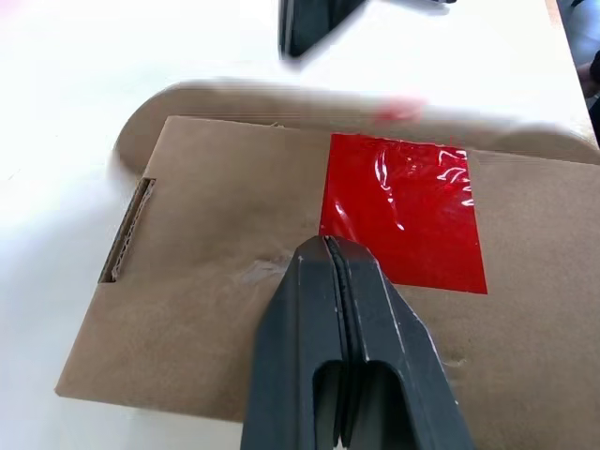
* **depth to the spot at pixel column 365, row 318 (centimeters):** 6
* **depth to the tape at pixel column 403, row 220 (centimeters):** 11
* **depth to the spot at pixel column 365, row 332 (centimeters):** 6
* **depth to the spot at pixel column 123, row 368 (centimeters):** 8
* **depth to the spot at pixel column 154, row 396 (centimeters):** 8
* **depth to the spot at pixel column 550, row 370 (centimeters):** 9
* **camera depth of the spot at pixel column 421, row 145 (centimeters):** 12
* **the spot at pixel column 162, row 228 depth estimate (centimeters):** 11
